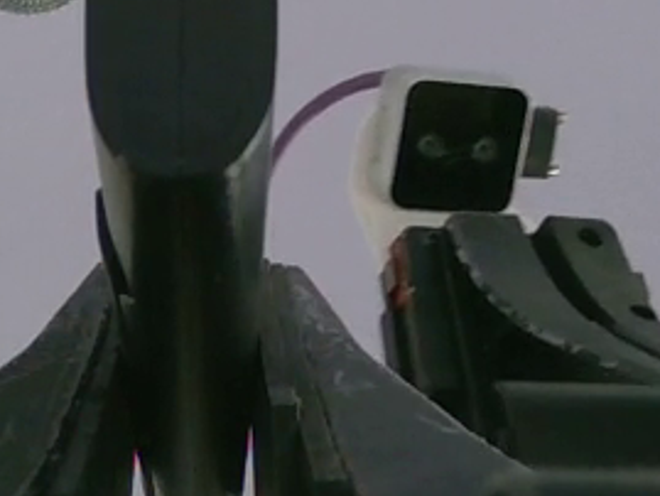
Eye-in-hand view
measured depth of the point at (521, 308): 27 centimeters.
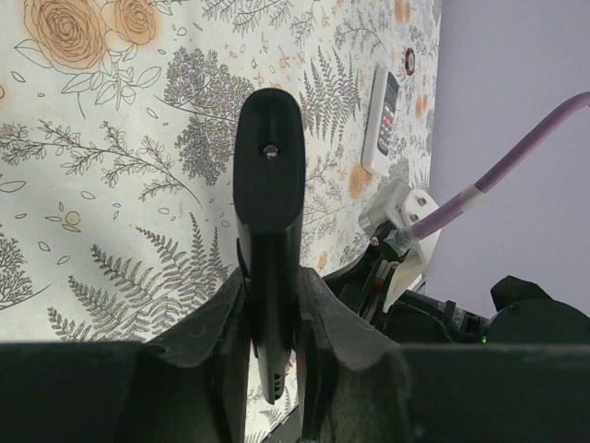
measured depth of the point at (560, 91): 70 centimeters.
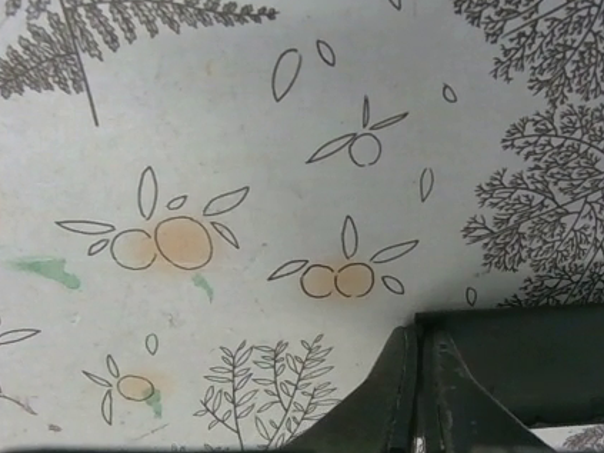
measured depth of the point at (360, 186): 13 centimeters.
